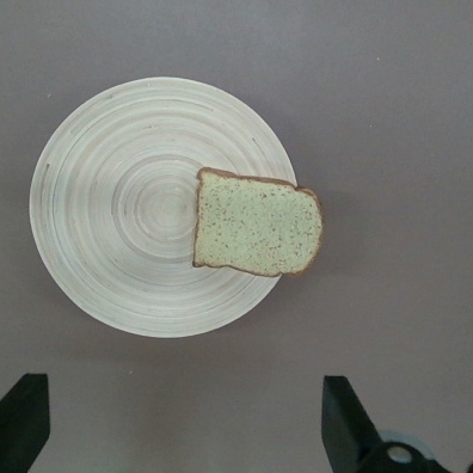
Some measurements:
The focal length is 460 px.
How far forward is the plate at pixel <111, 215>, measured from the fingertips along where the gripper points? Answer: ~37.7 centimetres.
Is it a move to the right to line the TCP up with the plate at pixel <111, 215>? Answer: No.
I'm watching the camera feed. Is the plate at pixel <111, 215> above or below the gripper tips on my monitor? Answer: Above.
